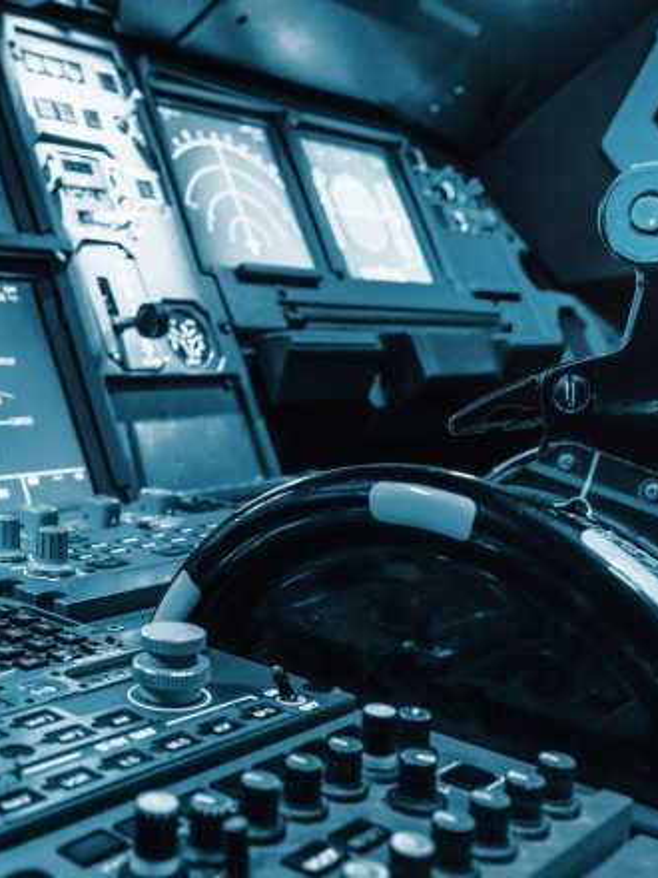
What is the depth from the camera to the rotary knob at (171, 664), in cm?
34.2
